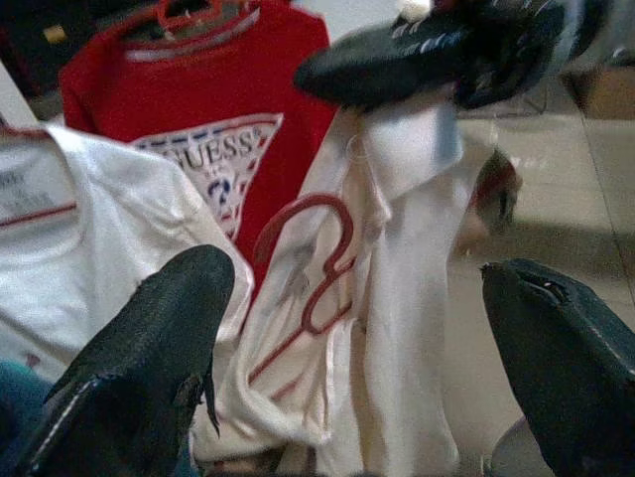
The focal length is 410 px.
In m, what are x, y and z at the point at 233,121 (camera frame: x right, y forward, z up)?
(-0.133, 0.594, 0.168)

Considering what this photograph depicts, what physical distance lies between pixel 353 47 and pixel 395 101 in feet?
0.100

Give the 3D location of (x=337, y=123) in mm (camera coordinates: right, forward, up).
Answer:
(7, 208, 58)

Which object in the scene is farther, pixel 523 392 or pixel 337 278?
pixel 337 278

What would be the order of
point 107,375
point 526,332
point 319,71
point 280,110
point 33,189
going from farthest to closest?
point 280,110
point 33,189
point 319,71
point 526,332
point 107,375

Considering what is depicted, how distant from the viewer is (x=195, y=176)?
23.88 inches

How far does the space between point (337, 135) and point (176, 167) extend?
23.6 cm

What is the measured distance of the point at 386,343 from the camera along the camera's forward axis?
0.889ft

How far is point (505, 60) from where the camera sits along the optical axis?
0.175 metres

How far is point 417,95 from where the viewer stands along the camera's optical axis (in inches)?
7.43

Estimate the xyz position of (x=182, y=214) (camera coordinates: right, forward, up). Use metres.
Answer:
(-0.145, 0.412, 0.023)

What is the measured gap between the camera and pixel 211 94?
22.17 inches

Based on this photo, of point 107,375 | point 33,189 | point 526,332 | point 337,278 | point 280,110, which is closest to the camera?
point 107,375

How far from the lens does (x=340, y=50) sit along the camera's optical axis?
0.176 m

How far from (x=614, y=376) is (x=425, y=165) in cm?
15.0

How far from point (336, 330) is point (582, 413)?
0.220 metres

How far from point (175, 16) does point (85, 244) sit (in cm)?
31.0

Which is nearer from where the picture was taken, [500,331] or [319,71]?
[500,331]

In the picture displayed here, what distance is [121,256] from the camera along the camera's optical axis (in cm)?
39.2

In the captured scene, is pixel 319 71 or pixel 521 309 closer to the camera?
pixel 521 309

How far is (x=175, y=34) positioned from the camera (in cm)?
51.4

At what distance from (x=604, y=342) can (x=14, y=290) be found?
450 millimetres

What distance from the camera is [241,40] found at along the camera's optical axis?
0.541 m
